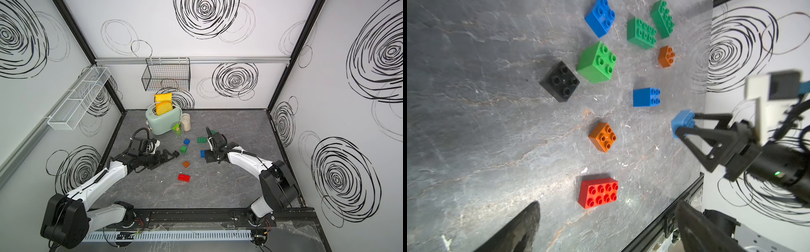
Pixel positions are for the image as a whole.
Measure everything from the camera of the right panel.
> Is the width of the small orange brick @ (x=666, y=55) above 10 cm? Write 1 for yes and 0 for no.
0
